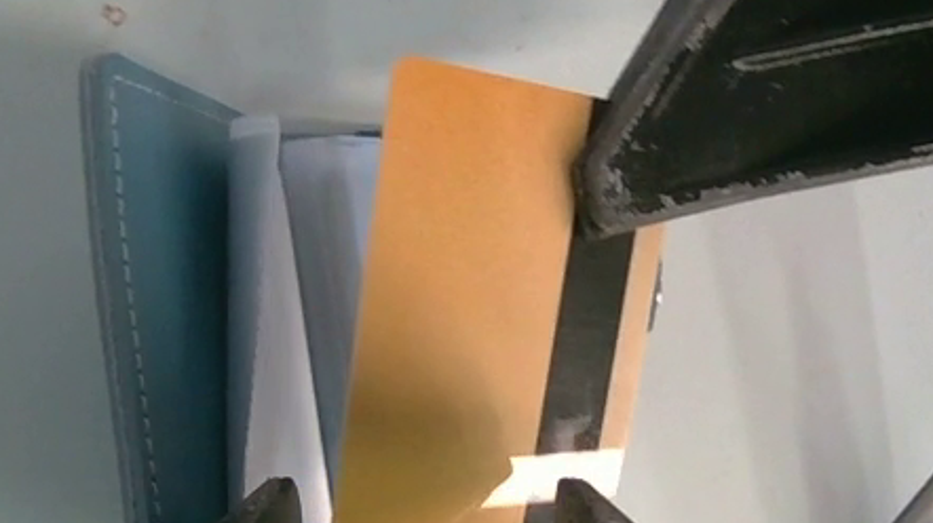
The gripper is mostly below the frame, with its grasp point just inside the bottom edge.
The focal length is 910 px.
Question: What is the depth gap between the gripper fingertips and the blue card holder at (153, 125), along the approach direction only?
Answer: 6.9cm more.

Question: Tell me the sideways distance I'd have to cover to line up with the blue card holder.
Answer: Roughly 5.2cm left for the blue card holder.

